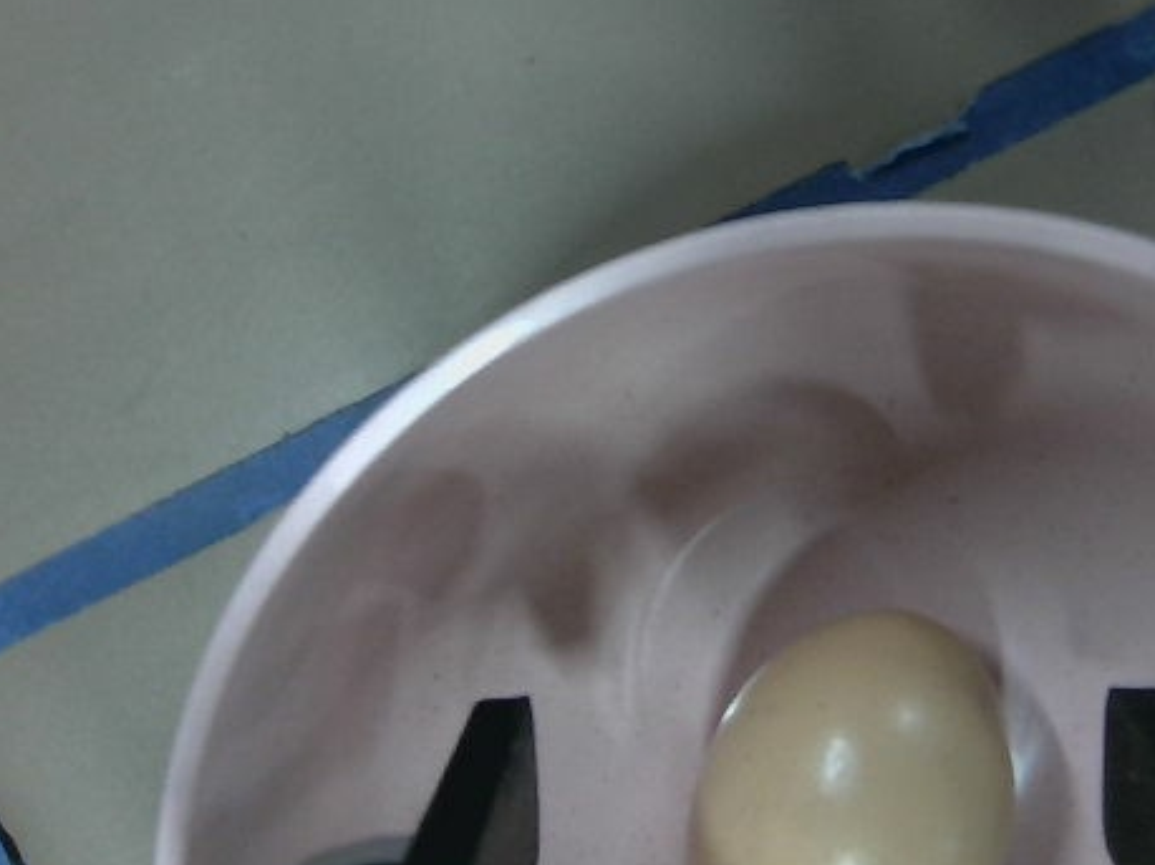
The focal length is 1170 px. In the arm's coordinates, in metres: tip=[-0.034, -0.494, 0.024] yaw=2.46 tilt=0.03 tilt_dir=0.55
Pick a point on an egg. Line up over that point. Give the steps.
Egg: pixel (853, 800)
Where the gripper would land: (813, 745)
Gap right in the image: about 0.004 m
Gap up in the image: about -0.003 m
Image right, in the arm's axes = (cos(yaw), sin(yaw)) = (cos(2.46), sin(2.46)) = (-0.777, 0.630)
Image up, in the arm's axes = (-sin(yaw), cos(yaw)) = (-0.630, -0.777)
Move = gap right * image right + gap up * image up = 0.004 * (-0.777, 0.630) + (-0.003) * (-0.630, -0.777) = (-0.001, 0.005) m
New position = tip + move = (-0.034, -0.494) + (-0.001, 0.005) = (-0.035, -0.489) m
Distance to move = sqrt((-0.001)^2 + 0.005^2) = 0.005 m
Lined up before moving (within 0.02 m)? 0.005 < 0.02, so yes
